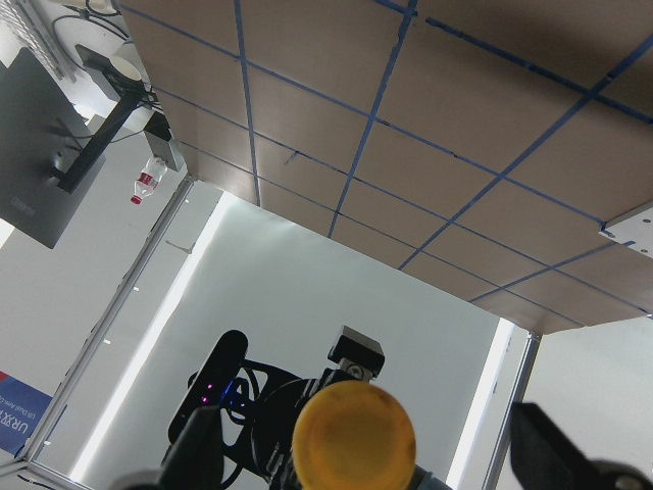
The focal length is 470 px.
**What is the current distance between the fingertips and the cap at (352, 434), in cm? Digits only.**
0.7

